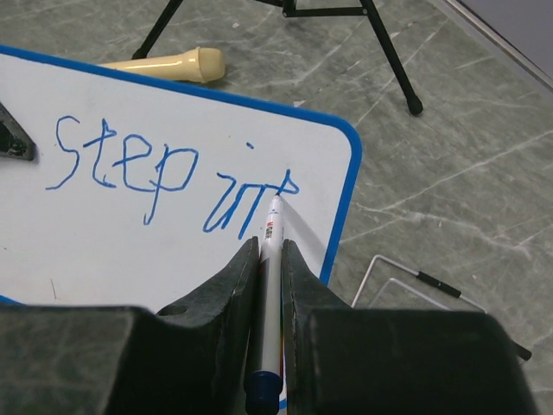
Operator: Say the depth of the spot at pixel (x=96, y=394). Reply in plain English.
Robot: Somewhere near 1.1 inches.
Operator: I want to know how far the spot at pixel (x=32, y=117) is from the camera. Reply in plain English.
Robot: Roughly 9.3 inches.
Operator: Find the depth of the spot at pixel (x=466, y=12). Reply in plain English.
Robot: 21.3 inches, roughly.
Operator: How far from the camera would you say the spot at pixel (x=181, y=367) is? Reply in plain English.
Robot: Roughly 1.8 inches.
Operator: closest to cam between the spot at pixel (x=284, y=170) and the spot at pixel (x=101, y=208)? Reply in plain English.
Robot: Going with the spot at pixel (x=284, y=170).
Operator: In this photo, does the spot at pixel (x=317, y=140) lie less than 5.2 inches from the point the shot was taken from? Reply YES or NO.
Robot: NO
